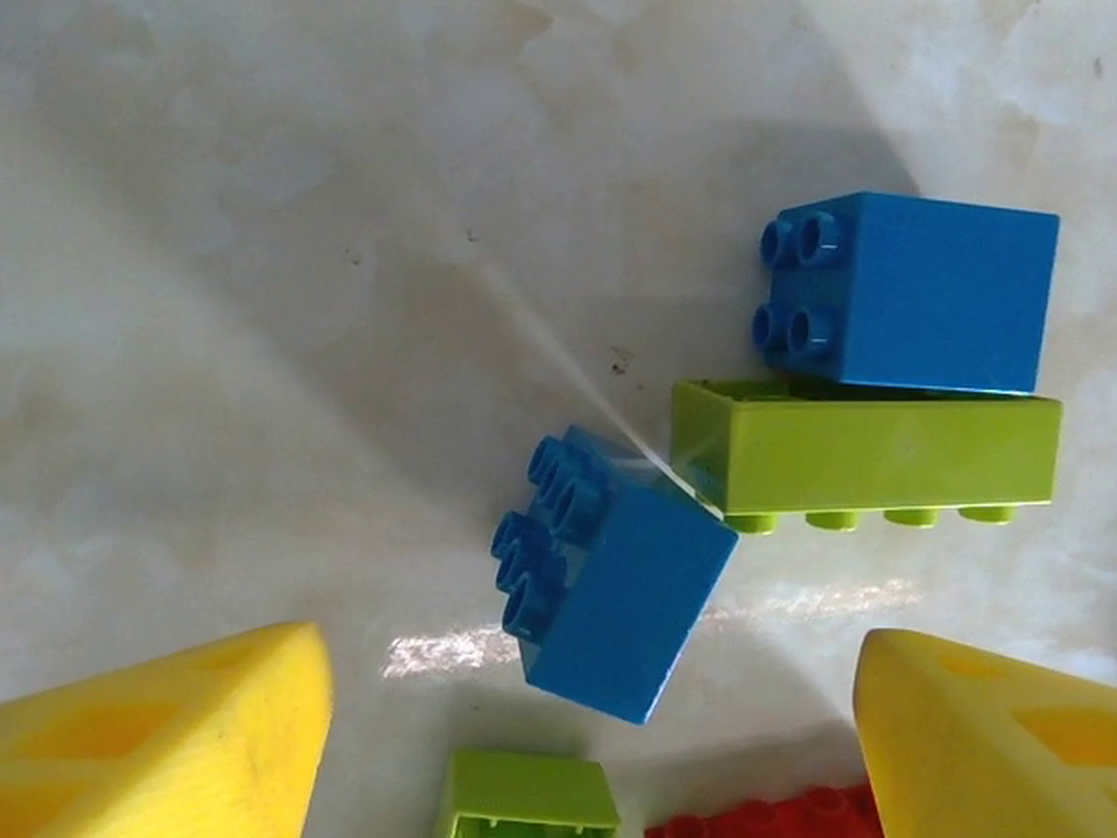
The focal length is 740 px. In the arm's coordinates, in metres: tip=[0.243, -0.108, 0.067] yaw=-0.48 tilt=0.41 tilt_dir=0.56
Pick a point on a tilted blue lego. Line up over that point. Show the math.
Tilted blue lego: pixel (610, 585)
Where the gripper would land: (578, 631)
Offset right in the picture ≈ 0.005 m
Offset up in the picture ≈ 0.006 m
Picture right, in the arm's axes = (cos(yaw), sin(yaw)) = (cos(-0.48), sin(-0.48)) = (0.887, -0.462)
Picture up, in the arm's axes = (-sin(yaw), cos(yaw)) = (0.462, 0.887)
Move = offset right · picture right + offset up · picture up = 0.005 · (0.887, -0.462) + 0.006 · (0.462, 0.887) = (0.007, 0.003) m
New position = tip + move = (0.243, -0.108) + (0.007, 0.003) = (0.250, -0.105) m
Distance to move = √(0.007² + 0.003²) = 0.008 m
Already lined up (within 0.02 m)? 0.008 < 0.02, so yes
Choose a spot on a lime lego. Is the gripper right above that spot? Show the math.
Lime lego: pixel (868, 448)
Where the gripper would land: (578, 631)
Offset right in the picture ≈ 0.053 m
Offset up in the picture ≈ 0.022 m
Picture right, in the arm's axes = (cos(yaw), sin(yaw)) = (cos(-0.48), sin(-0.48)) = (0.887, -0.462)
Picture up, in the arm's axes = (-sin(yaw), cos(yaw)) = (0.462, 0.887)
Move = offset right · picture right + offset up · picture up = 0.053 · (0.887, -0.462) + 0.022 · (0.462, 0.887) = (0.057, -0.005) m
New position = tip + move = (0.243, -0.108) + (0.057, -0.005) = (0.300, -0.113) m
Distance to move = √(0.057² + (-0.005)²) = 0.057 m
Lined up (within 0.02 m)? 0.057 ≥ 0.02, so no
